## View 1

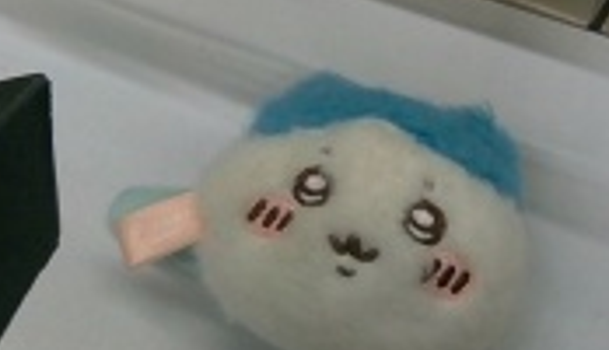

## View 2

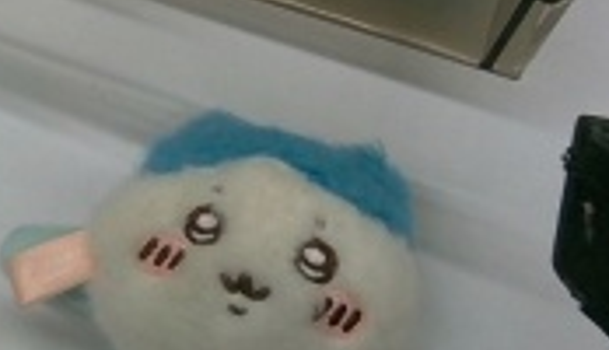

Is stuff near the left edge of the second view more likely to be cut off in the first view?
no

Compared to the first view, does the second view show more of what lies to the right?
yes

